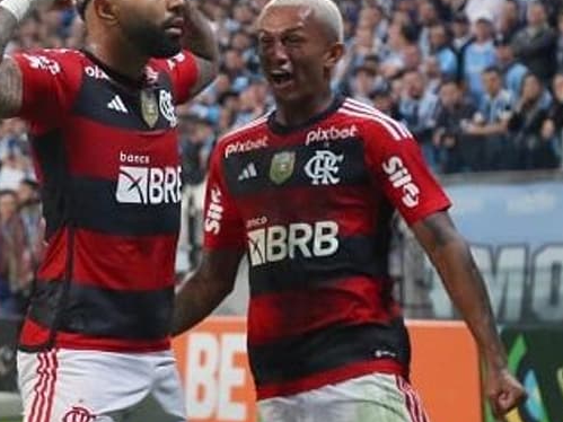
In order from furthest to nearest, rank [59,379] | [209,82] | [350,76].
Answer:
1. [350,76]
2. [209,82]
3. [59,379]

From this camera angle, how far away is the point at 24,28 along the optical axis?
24309 millimetres

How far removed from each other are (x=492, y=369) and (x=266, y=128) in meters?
1.03

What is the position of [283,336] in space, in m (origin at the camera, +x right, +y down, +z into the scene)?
(0.01, 0.36, 5.90)

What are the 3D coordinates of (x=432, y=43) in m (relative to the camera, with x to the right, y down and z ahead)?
(1.29, -1.43, 17.59)

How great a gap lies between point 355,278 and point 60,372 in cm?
96

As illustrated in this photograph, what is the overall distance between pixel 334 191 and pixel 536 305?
25.4 feet

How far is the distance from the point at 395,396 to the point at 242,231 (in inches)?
28.8

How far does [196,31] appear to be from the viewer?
6.23 meters

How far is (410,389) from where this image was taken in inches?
232

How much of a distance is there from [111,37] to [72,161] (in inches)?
14.7

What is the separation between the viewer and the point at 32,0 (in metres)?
5.42

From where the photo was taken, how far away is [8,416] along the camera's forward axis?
1574 centimetres

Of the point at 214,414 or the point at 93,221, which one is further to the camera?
the point at 214,414

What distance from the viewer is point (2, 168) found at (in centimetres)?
2001

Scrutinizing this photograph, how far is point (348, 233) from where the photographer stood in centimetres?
587

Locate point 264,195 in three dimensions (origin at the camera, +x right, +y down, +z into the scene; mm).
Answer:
(-49, -44, 5970)

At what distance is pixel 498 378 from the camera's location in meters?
5.58

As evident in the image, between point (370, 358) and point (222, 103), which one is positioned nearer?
point (370, 358)

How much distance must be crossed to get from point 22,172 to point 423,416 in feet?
45.9

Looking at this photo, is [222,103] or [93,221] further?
[222,103]

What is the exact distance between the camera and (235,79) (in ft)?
65.4

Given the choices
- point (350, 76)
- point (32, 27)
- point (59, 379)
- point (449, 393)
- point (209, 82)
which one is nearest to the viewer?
point (59, 379)
